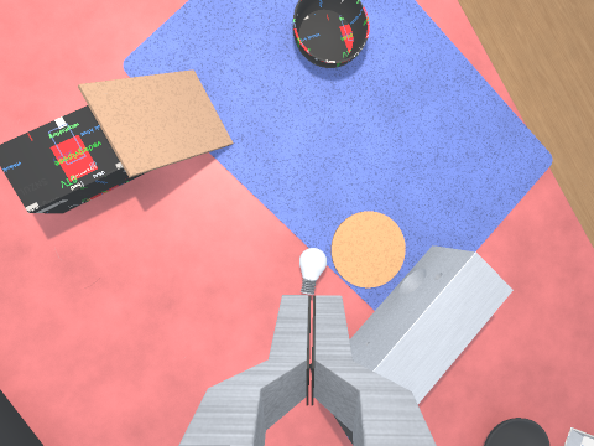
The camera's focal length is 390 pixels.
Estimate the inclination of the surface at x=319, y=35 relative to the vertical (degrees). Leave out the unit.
90
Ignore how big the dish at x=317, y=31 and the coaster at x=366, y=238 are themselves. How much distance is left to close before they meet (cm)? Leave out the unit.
17.0
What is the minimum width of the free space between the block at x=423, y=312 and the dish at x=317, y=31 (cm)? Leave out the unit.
24.2
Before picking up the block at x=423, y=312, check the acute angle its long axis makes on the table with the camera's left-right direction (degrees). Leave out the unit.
47
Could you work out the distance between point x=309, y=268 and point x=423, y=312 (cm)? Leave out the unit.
13.0
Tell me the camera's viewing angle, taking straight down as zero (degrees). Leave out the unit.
7
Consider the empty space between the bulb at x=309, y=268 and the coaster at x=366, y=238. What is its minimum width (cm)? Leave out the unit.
1.2
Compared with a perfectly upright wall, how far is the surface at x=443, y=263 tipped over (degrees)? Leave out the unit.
0
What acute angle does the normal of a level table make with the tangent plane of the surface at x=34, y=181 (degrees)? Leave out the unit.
90
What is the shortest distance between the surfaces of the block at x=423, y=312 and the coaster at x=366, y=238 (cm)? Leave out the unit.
1.2
